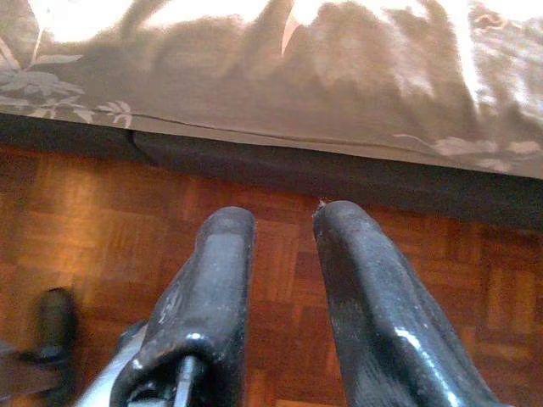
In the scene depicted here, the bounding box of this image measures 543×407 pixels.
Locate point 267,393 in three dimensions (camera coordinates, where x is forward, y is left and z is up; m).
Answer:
(0.705, 0.009, -0.400)

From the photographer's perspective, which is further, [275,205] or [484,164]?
[275,205]

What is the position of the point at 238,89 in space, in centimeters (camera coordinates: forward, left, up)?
(29.3, 2.8, 9.4)

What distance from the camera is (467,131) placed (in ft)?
1.061

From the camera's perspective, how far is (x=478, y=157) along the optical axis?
352 millimetres

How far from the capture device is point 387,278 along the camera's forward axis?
0.061 m

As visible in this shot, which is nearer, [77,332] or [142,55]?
[142,55]

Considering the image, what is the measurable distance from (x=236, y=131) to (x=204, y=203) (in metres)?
0.343

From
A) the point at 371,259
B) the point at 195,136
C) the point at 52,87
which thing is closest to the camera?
the point at 371,259

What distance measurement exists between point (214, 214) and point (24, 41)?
28.2 cm

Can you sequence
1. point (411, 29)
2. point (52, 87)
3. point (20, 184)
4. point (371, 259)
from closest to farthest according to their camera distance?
point (371, 259) < point (411, 29) < point (52, 87) < point (20, 184)

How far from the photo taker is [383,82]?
0.902ft

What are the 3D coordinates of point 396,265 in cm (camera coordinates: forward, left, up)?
(6.4, -2.3, -1.3)

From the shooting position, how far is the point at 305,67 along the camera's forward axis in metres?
0.267

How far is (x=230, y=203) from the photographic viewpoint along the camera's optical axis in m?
0.697

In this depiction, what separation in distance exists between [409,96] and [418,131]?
2.27 inches

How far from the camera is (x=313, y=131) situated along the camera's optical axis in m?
0.349

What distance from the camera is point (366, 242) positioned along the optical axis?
0.232 ft

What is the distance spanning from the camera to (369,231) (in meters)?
0.075

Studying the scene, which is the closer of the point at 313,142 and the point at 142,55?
the point at 142,55

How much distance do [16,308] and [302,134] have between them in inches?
26.61

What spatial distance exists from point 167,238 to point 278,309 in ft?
0.880

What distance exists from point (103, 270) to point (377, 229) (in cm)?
71.4
